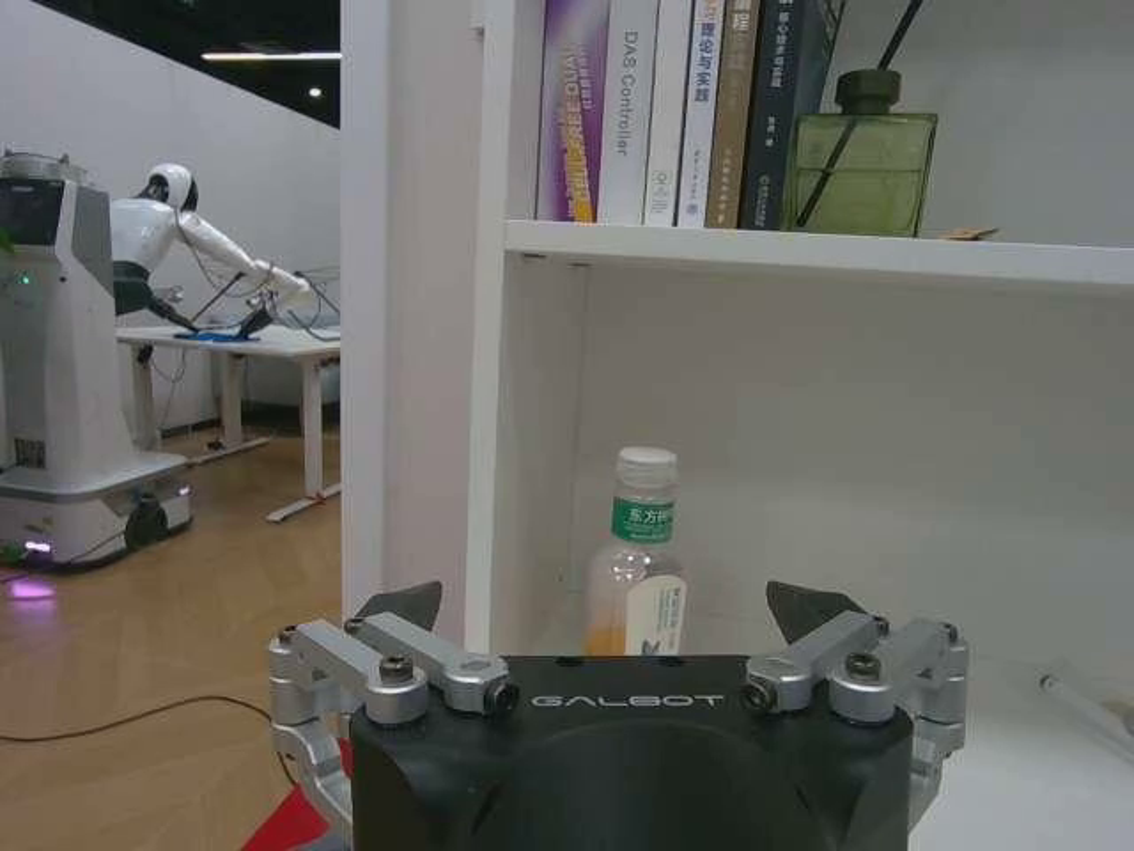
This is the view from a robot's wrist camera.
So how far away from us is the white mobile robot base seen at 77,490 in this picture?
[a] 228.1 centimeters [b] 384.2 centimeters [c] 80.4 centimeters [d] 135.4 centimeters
a
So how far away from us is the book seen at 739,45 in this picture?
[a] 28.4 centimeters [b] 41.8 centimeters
b
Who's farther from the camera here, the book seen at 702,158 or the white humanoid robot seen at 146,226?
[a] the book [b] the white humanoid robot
b
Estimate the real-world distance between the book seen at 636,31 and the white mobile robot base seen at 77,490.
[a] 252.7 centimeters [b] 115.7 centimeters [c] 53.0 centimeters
a
